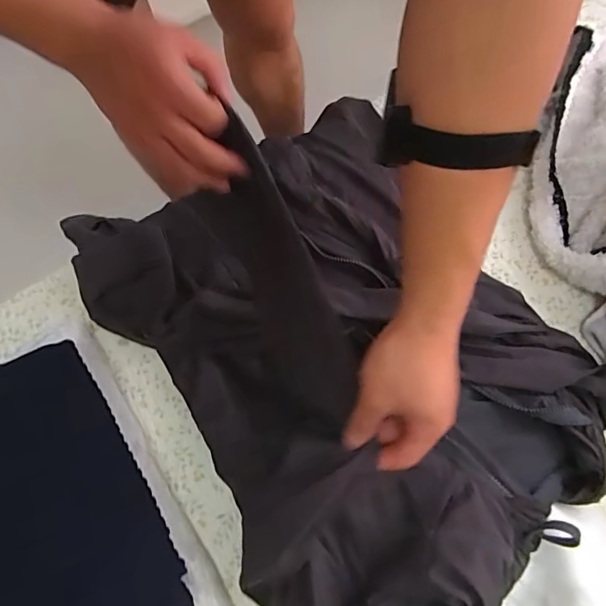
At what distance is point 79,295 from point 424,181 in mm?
412

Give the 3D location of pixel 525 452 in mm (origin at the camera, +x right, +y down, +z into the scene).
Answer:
(201, 134, 431)

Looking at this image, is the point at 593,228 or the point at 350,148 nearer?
the point at 593,228

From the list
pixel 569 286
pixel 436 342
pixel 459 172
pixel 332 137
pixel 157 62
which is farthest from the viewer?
pixel 332 137

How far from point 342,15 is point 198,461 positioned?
4.296 feet

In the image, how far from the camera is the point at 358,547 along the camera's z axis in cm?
41.3

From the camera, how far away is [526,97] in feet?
0.809

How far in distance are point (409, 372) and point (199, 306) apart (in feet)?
0.810

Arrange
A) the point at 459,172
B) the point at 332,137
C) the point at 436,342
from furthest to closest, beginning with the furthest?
1. the point at 332,137
2. the point at 436,342
3. the point at 459,172

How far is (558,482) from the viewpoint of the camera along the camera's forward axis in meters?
0.426

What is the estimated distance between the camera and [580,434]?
0.431 m

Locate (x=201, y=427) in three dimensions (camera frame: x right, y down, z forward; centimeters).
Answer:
(-9.8, 12.0, 48.1)

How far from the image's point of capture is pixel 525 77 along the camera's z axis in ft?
0.800

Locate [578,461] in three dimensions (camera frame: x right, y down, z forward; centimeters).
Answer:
(24.7, 14.2, 42.5)

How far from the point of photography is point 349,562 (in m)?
0.412

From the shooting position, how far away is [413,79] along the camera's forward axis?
28.1cm

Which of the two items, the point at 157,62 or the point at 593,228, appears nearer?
the point at 157,62

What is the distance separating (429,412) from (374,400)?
1.56 inches

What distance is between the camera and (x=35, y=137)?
1.392 metres

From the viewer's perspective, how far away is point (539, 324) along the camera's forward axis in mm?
491

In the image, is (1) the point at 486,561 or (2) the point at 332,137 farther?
(2) the point at 332,137

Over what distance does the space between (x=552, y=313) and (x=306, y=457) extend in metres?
0.325

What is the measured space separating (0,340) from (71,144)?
107.6 centimetres
